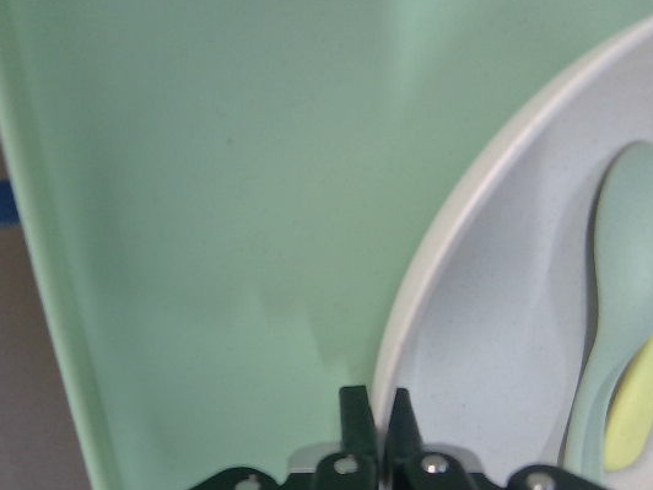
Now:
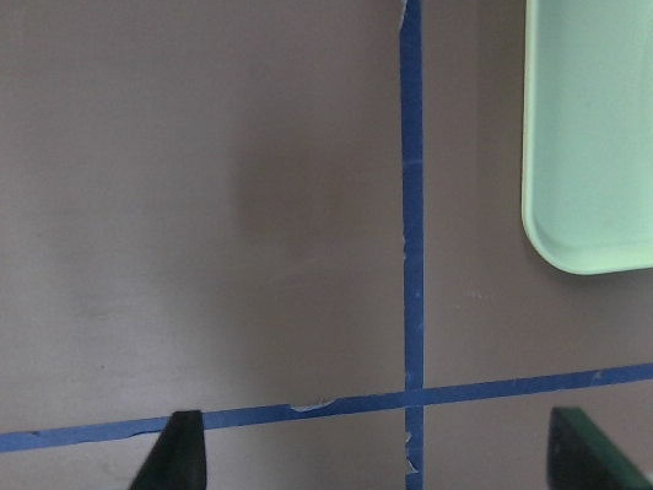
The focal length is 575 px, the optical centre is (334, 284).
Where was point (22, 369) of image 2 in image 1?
out of view
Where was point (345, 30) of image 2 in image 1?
out of view
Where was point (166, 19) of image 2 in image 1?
out of view
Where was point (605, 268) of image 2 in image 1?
out of view
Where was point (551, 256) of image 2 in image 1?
out of view
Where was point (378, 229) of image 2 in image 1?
out of view
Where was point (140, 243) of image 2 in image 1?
out of view
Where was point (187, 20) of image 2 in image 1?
out of view
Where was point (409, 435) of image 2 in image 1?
out of view
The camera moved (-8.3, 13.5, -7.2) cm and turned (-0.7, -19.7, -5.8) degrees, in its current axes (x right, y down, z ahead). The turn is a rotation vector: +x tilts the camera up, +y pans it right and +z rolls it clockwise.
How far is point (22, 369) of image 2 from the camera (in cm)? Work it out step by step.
Match in image 1: out of view, so can't triangulate
Depth ≈ 26.9 cm
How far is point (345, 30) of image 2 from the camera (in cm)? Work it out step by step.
Match in image 1: out of view, so can't triangulate
Depth ≈ 23.9 cm
